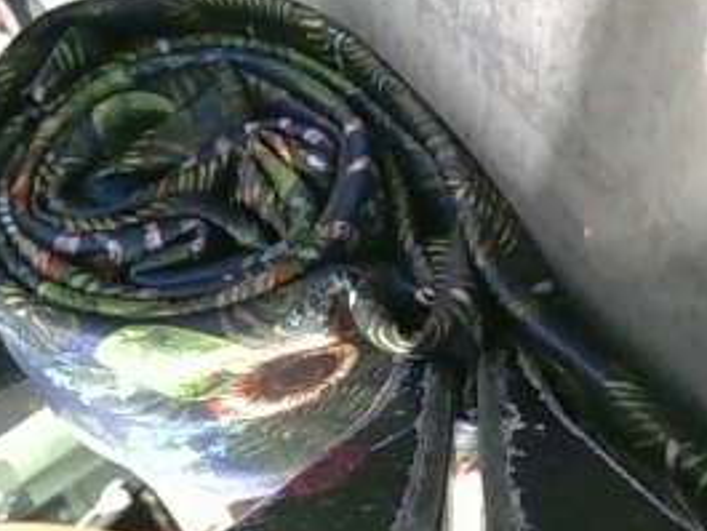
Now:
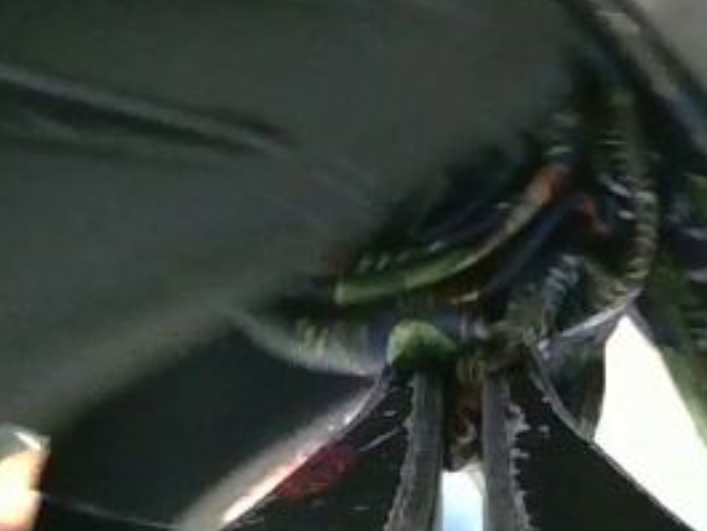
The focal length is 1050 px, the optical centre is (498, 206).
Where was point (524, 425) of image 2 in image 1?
on the gripper
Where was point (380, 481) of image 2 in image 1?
on the gripper
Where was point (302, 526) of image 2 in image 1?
on the gripper
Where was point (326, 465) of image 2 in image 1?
on the gripper
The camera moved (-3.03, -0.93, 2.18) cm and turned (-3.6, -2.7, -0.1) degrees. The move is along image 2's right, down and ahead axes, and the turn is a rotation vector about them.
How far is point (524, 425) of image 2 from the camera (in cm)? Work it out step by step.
Same point in image 1: it moves with the camera, so can't triangulate
Depth ≈ 10.5 cm
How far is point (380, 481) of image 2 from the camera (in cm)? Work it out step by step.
Same point in image 1: it moves with the camera, so can't triangulate
Depth ≈ 9.0 cm
